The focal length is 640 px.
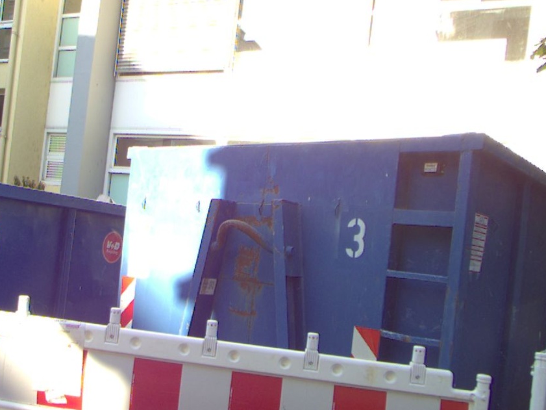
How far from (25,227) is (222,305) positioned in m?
1.95

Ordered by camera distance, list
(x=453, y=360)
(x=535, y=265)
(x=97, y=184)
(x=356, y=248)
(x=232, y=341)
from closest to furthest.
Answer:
(x=453, y=360) → (x=356, y=248) → (x=232, y=341) → (x=535, y=265) → (x=97, y=184)

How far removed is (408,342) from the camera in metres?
3.34

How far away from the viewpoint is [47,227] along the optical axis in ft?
16.8

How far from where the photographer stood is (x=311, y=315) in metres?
3.64

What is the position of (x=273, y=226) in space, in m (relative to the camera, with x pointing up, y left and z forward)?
(-0.12, 0.01, 3.81)

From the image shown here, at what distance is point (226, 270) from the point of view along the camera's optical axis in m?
4.00

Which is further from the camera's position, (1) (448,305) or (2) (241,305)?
(2) (241,305)

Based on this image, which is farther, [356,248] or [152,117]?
[152,117]

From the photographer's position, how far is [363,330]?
3.42m

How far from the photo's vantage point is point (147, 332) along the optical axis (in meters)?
4.28

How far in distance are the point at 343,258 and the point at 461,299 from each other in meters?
0.64

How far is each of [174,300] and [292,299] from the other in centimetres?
93

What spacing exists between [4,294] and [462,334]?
11.0 ft

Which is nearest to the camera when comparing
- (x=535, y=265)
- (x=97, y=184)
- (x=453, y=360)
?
(x=453, y=360)

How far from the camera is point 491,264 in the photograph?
12.2ft

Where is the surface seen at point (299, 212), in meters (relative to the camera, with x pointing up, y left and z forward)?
(-0.04, -0.14, 3.75)

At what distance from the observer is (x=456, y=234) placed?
3.41m

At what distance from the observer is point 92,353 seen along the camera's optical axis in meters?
5.72

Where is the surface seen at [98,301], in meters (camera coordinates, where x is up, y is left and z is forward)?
(-0.85, 1.62, 5.75)

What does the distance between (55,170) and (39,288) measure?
8.01 metres

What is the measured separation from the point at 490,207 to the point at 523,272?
664 millimetres

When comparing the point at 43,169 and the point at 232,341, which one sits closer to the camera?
the point at 232,341
